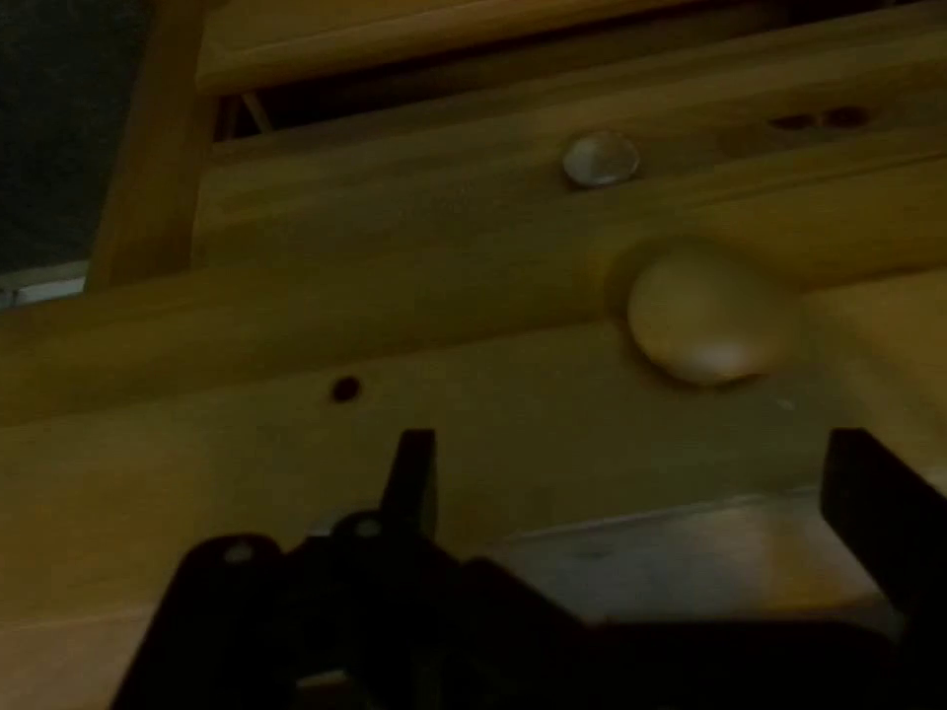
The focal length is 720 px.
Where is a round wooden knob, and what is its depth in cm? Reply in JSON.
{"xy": [710, 317], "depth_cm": 19.6}
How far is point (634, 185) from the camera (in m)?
0.259
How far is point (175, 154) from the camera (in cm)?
51.5
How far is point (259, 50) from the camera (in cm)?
51.1
